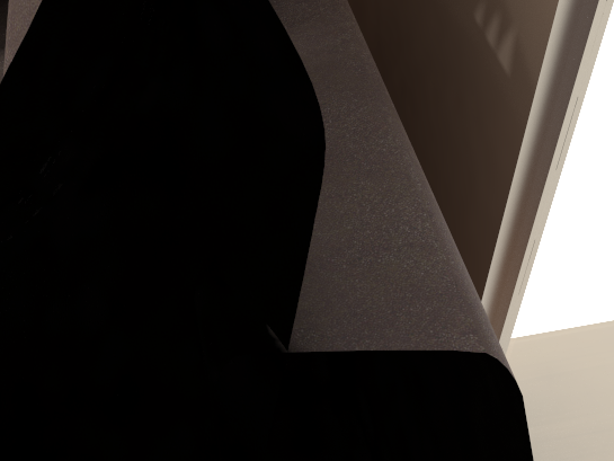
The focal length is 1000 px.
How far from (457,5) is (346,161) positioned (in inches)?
20.5

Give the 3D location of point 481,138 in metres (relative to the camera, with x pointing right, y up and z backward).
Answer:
(0.25, 0.13, -1.44)

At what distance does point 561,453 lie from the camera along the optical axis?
4.74 ft

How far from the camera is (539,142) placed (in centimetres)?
131

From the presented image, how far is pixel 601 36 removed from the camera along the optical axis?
1137mm

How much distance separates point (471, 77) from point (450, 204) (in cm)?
26

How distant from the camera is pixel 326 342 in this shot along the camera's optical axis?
34.6 inches

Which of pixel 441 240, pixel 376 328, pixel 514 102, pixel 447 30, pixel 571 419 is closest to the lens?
pixel 376 328

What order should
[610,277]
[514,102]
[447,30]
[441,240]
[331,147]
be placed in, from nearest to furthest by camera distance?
[441,240], [331,147], [610,277], [514,102], [447,30]

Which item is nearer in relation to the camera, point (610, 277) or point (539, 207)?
point (610, 277)

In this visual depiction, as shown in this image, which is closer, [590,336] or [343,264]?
[343,264]

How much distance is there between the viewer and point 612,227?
118cm

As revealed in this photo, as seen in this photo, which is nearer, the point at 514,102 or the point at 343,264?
the point at 343,264

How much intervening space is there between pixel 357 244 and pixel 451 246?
91 mm

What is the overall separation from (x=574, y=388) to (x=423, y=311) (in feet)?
1.79

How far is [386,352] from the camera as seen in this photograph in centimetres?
136

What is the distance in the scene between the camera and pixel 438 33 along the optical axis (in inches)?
60.8

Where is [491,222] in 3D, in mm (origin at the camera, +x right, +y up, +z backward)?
(266, 12, -1455)

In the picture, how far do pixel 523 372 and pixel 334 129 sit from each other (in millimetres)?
650

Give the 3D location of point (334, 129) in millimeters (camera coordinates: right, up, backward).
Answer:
(28, 108, -1059)

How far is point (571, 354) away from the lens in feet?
4.44

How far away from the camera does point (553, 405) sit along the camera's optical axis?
1.44 meters

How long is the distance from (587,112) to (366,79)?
0.28m
